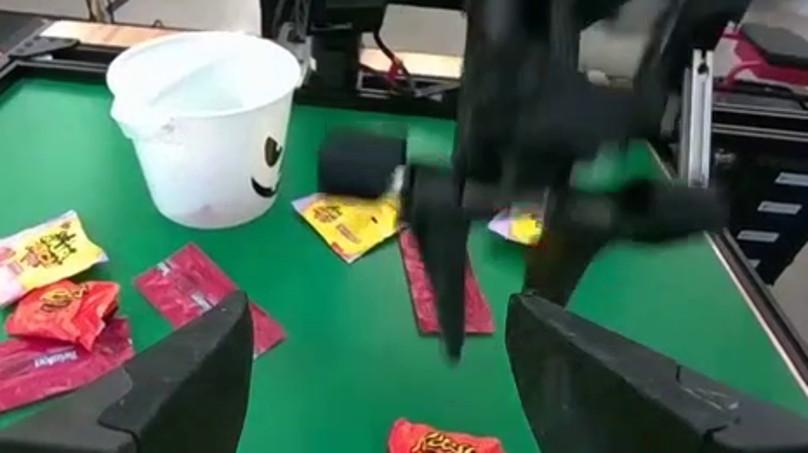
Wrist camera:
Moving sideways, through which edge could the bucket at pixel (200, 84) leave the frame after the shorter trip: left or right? left
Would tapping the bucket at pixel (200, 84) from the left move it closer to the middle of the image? yes
